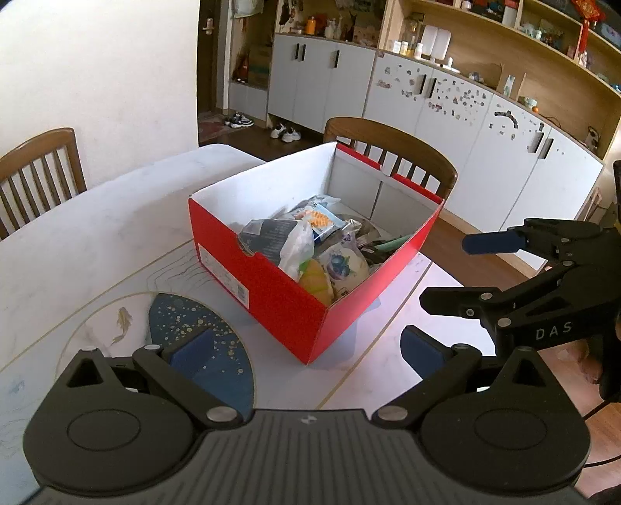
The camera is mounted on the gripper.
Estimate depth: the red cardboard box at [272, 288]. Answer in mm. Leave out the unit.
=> 268
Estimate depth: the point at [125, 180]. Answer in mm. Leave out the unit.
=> 495
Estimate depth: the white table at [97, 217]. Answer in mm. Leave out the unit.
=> 412
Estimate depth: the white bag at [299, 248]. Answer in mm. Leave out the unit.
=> 310
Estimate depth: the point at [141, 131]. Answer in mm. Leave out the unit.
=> 1017
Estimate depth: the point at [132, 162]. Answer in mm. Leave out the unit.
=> 1063
